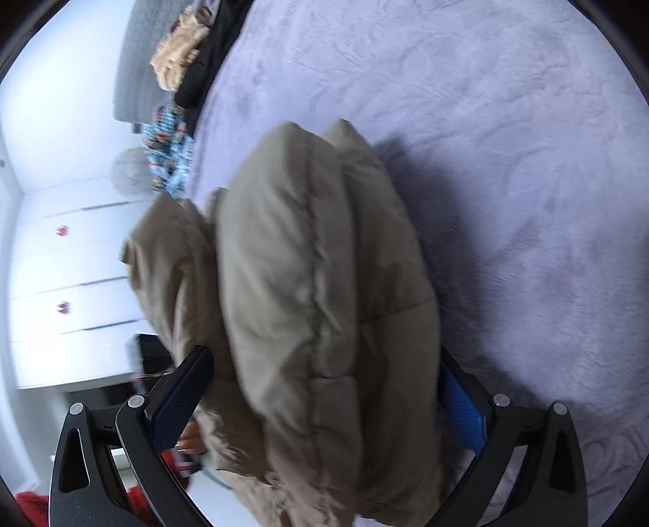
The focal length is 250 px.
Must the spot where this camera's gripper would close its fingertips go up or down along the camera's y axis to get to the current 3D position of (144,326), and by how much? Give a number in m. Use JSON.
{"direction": "down", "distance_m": 0.405}

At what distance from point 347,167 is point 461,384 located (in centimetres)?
9.5

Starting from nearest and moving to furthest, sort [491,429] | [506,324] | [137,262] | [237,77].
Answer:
[491,429] < [506,324] < [137,262] < [237,77]

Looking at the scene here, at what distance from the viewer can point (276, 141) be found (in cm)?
7.8

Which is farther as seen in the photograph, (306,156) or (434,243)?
(434,243)

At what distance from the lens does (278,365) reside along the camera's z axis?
69mm

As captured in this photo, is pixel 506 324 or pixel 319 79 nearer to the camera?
pixel 506 324

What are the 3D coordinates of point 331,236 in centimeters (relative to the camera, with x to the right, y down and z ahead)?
(0.5, -1.2, 7.5)

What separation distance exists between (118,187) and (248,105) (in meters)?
2.27

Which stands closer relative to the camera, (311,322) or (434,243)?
(311,322)

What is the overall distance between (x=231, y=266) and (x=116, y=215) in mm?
2641

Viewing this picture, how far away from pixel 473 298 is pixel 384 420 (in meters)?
0.06

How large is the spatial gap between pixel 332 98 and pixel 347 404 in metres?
0.17

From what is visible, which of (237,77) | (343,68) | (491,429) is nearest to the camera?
(491,429)

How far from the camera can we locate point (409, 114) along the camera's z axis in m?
0.10

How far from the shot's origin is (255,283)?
75 millimetres

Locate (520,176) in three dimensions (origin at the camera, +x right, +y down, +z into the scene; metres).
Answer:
(0.074, -0.036, 0.063)

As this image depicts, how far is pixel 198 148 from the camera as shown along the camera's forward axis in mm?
507

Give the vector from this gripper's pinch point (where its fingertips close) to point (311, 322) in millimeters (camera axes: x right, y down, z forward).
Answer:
(-2, -23, -59)

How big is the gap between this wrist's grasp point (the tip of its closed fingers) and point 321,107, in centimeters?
15.7

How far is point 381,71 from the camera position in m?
0.10

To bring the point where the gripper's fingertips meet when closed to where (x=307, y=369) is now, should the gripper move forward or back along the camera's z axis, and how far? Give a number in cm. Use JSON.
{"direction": "back", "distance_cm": 6.0}

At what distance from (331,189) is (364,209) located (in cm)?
1.6

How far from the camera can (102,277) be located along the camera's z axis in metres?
1.57

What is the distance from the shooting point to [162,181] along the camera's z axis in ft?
2.46

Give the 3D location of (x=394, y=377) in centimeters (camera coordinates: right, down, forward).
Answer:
(2.8, 3.7, 8.2)

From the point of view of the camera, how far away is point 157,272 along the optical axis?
9.9 cm
